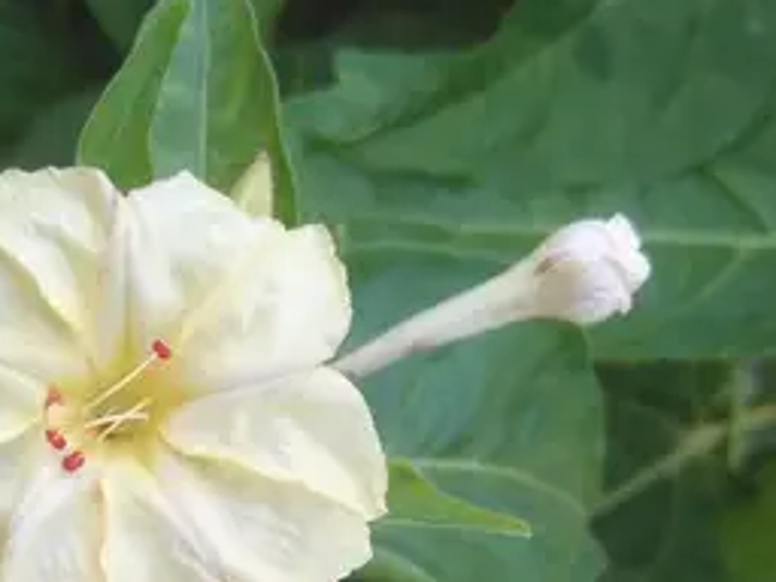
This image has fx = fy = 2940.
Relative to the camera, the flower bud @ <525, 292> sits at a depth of 0.167m.
